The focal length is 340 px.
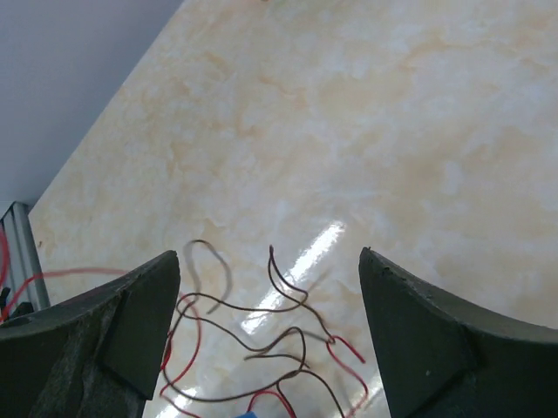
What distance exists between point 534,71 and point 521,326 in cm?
22.6

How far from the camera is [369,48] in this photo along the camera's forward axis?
0.983 ft

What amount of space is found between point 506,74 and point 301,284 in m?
0.211

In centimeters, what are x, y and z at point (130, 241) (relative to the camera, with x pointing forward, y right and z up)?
(39.5, -17.2, -3.5)

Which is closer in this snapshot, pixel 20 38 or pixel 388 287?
pixel 388 287

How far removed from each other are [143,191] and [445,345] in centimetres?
39.1

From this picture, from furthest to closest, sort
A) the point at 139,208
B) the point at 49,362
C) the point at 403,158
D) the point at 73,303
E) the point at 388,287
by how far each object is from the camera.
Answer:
the point at 139,208
the point at 403,158
the point at 388,287
the point at 73,303
the point at 49,362

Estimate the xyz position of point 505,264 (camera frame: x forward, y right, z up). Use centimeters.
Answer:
(20.5, 13.7, -3.2)

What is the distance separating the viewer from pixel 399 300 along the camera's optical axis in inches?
4.09

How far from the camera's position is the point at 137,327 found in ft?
0.335

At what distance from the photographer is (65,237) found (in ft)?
1.543

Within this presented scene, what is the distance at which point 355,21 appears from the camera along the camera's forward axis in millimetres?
316

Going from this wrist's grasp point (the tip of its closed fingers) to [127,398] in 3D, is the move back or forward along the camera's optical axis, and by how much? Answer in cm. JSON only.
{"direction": "back", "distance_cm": 5.3}

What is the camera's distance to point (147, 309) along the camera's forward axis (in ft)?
0.364

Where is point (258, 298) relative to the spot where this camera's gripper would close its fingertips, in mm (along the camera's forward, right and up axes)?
(137, -13, -52)

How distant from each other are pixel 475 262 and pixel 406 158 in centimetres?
8.8

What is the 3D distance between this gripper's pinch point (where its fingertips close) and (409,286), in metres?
0.064

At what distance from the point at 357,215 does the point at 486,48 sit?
15.3 cm

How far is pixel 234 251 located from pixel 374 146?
0.152 meters

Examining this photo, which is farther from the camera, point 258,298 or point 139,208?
point 139,208

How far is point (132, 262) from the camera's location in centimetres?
38.2

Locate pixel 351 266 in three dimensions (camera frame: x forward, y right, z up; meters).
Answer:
(0.253, 0.054, -0.040)

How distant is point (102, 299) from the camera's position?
89mm

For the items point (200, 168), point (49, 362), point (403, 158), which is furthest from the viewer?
point (200, 168)

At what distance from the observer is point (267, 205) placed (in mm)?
308

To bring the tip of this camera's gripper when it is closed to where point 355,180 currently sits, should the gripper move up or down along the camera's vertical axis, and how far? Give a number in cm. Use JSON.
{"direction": "up", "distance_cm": 4.5}

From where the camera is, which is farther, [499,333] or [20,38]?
[20,38]
